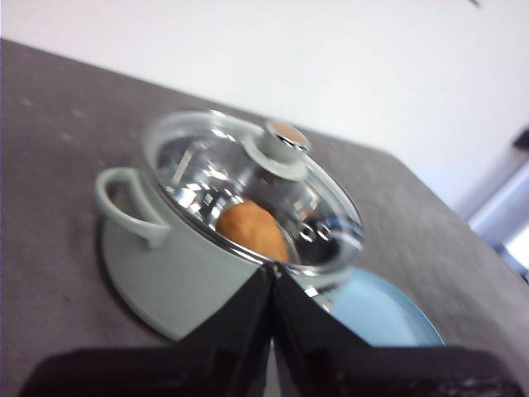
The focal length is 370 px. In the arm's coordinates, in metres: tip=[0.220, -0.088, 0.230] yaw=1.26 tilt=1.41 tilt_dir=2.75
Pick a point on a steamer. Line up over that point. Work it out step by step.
Steamer: pixel (206, 240)
Where the gripper would land: below the image
Gap right in the image ≈ -0.009 m
Gap up in the image ≈ 0.118 m
Image right, in the arm's axes = (cos(yaw), sin(yaw)) = (cos(1.26), sin(1.26)) = (0.306, 0.952)
Image up, in the arm's axes = (-sin(yaw), cos(yaw)) = (-0.952, 0.306)
Move = gap right × image right + gap up × image up = -0.009 × (0.306, 0.952) + 0.118 × (-0.952, 0.306) = (-0.115, 0.028) m
New position = tip + move = (0.220, -0.088) + (-0.115, 0.028) = (0.105, -0.060) m
Length of the move = √((-0.115)² + 0.028²) = 0.118 m
Lined up already (within 0.02 m)? 0.118 ≥ 0.02, so no
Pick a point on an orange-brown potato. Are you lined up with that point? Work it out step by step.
Orange-brown potato: pixel (250, 230)
Where the gripper would land: below the image
Gap right in the image ≈ 0.037 m
Gap up in the image ≈ 0.201 m
Image right, in the arm's axes = (cos(yaw), sin(yaw)) = (cos(1.26), sin(1.26)) = (0.306, 0.952)
Image up, in the arm's axes = (-sin(yaw), cos(yaw)) = (-0.952, 0.306)
Move = gap right × image right + gap up × image up = 0.037 × (0.306, 0.952) + 0.201 × (-0.952, 0.306) = (-0.180, 0.097) m
New position = tip + move = (0.220, -0.088) + (-0.180, 0.097) = (0.040, 0.009) m
Length of the move = √((-0.180)² + 0.097²) = 0.204 m
Lined up (within 0.02 m)? 0.204 ≥ 0.02, so no
